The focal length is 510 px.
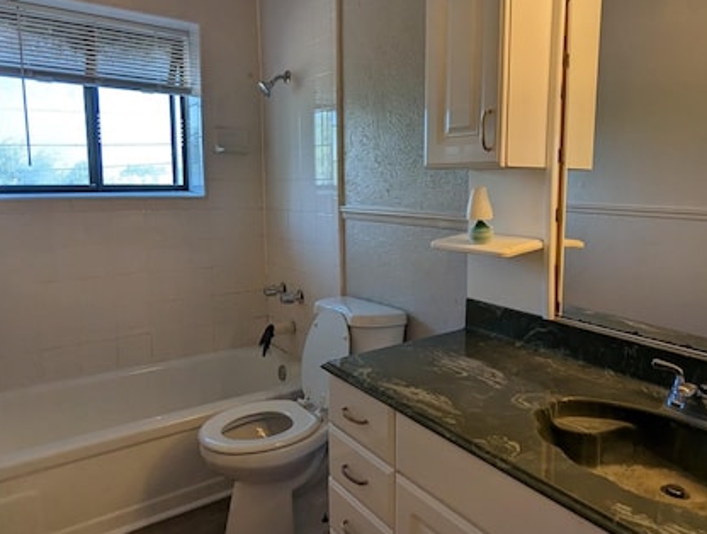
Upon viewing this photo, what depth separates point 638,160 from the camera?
1204mm

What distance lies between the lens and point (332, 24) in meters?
2.16

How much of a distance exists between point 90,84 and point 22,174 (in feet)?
1.66

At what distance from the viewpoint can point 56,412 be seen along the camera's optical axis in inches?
101

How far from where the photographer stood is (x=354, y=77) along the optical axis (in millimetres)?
2077

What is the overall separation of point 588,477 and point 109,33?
2716mm

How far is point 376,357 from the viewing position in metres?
1.45

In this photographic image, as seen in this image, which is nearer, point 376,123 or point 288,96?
point 376,123

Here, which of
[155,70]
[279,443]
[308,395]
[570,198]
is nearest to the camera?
[570,198]

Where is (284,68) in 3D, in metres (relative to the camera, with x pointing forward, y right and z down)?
(2.61, -0.34, -1.01)

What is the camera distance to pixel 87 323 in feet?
8.56

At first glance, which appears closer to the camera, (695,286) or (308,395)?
(695,286)

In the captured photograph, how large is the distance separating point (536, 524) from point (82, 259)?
7.69 feet

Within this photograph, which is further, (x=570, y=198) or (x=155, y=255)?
(x=155, y=255)

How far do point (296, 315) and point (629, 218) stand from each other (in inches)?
72.2

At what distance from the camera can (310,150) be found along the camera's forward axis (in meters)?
2.46

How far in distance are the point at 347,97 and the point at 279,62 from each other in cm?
71

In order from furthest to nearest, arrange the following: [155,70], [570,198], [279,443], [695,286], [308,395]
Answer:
[155,70], [308,395], [279,443], [570,198], [695,286]

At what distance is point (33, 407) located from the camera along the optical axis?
2.52m

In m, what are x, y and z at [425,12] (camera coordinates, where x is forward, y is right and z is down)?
(1.57, 0.23, -0.81)

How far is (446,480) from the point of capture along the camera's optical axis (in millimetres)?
1062

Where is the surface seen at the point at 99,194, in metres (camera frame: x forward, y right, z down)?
(2.58, -1.19, -0.35)

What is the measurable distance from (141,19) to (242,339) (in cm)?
171
